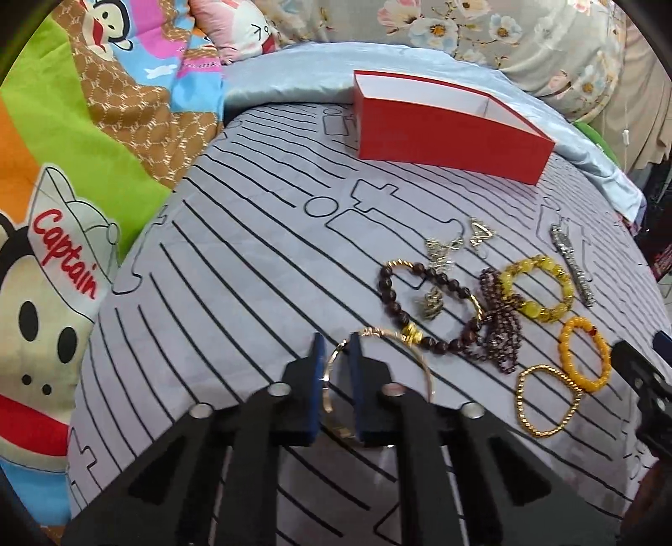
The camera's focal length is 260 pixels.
how far pixel <211, 72> from pixel <378, 440>
In mm, please. Roughly is fine. Tell me briefly.
Answer: That's roughly 564 mm.
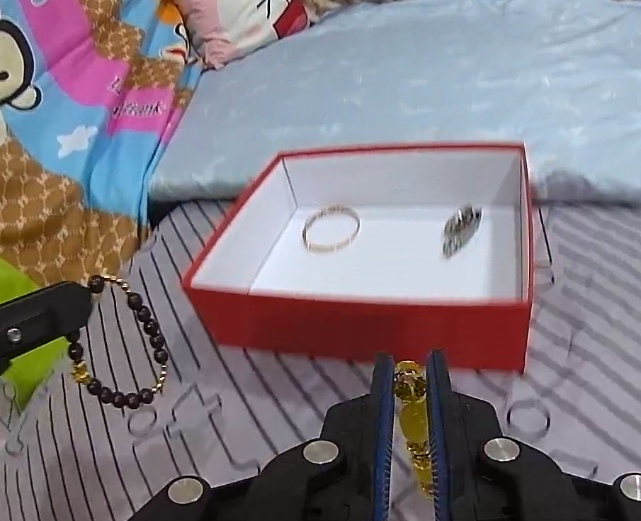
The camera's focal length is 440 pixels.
how far pixel <57, 278> from pixel <115, 446>
In mm, please. Roughly is fine. Tell me briefly.
Answer: That's roughly 278 mm.
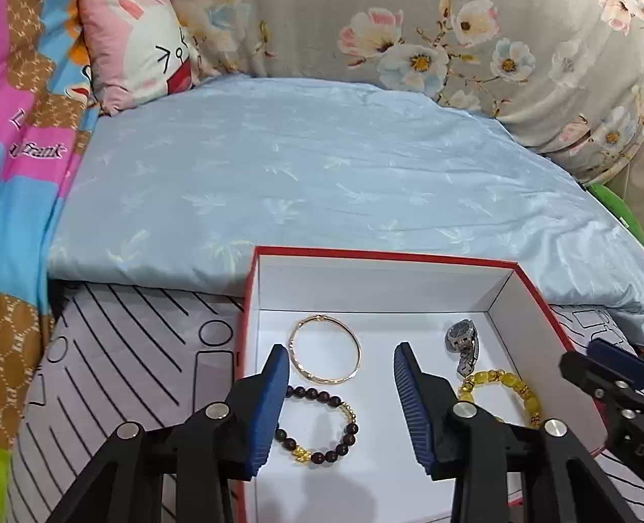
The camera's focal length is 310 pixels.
how far pixel <307, 281> from pixel <411, 277>
In mm, please. Roughly is fine. Tell me briefly.
Answer: That's roughly 83 mm.
